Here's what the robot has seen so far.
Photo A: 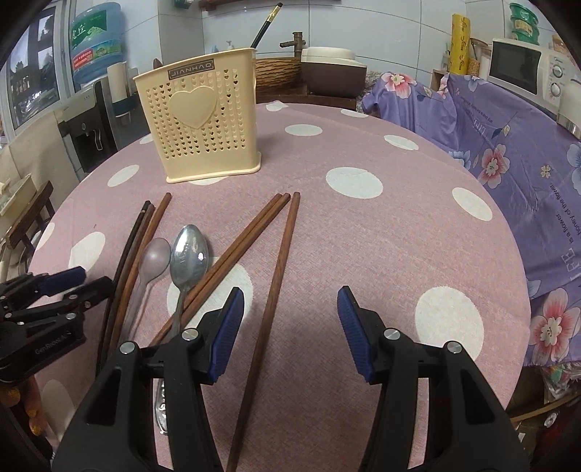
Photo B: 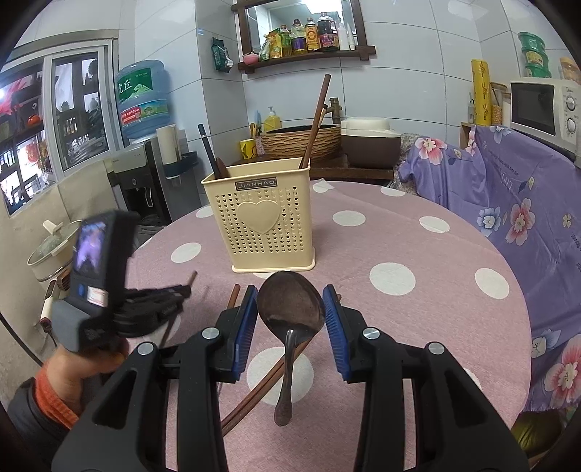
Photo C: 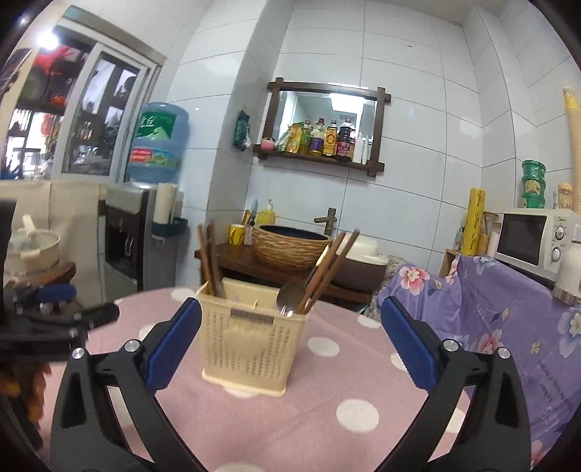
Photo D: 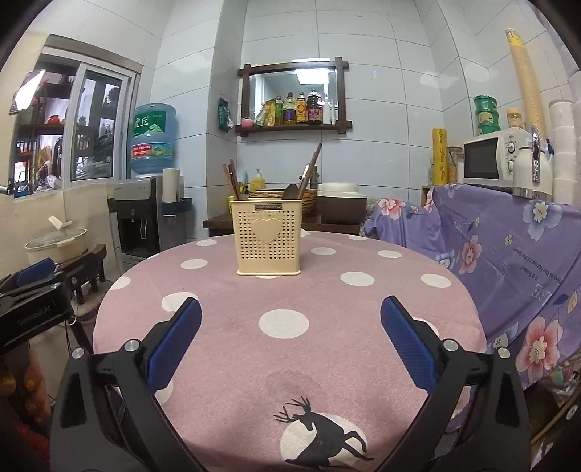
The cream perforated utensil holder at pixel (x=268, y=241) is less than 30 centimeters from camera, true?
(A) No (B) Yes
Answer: (A) No
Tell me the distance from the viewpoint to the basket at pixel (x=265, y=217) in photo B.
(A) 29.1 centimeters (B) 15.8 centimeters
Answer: (A) 29.1 centimeters
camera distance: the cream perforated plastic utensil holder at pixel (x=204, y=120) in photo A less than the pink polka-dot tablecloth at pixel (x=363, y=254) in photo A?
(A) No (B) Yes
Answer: (A) No
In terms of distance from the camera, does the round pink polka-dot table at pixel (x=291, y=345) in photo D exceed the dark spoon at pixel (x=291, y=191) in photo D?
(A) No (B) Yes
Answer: (A) No
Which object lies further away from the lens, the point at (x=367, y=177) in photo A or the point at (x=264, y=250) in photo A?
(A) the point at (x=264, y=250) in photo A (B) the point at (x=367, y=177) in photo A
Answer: (B) the point at (x=367, y=177) in photo A
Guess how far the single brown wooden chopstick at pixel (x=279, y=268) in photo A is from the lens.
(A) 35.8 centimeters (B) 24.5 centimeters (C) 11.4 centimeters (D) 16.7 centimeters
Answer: (D) 16.7 centimeters
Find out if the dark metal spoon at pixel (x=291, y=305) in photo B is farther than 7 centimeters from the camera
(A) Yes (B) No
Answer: (A) Yes
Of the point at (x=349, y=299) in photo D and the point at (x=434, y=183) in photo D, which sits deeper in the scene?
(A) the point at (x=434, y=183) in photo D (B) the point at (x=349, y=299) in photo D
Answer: (A) the point at (x=434, y=183) in photo D
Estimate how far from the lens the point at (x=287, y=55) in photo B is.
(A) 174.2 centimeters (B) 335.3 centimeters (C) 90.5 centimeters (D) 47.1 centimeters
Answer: (C) 90.5 centimeters
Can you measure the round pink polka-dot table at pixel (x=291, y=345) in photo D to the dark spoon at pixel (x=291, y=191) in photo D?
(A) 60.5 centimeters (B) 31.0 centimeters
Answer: (B) 31.0 centimeters
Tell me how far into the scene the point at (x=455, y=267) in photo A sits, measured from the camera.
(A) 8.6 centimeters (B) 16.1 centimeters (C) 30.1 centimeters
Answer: (B) 16.1 centimeters
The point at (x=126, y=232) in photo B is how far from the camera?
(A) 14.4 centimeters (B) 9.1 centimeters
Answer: (A) 14.4 centimeters
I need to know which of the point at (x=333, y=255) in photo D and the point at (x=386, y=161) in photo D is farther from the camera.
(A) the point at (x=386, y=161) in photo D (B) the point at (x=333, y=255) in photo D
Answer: (A) the point at (x=386, y=161) in photo D
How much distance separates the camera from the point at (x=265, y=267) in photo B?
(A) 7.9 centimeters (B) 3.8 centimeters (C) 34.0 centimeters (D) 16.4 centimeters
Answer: (C) 34.0 centimeters
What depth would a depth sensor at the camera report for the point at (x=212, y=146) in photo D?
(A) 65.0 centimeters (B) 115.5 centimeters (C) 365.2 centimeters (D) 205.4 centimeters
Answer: (B) 115.5 centimeters
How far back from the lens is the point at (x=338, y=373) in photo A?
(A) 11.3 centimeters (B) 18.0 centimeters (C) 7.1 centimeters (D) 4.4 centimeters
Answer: (A) 11.3 centimeters
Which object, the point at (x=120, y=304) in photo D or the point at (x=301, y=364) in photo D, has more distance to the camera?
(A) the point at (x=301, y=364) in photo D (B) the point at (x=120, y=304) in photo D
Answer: (B) the point at (x=120, y=304) in photo D
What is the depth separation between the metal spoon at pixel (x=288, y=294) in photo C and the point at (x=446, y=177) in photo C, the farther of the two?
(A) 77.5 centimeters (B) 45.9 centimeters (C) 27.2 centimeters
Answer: (A) 77.5 centimeters
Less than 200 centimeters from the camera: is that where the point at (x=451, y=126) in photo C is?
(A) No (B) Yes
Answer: (B) Yes
